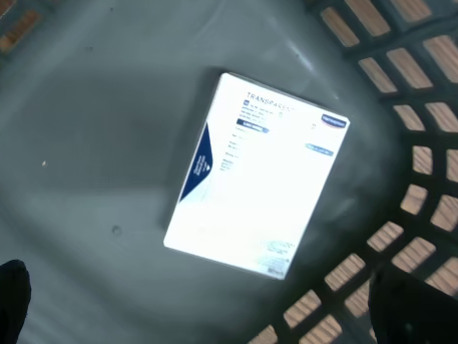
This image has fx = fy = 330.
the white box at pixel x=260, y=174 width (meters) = 0.084
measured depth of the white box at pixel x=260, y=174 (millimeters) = 199
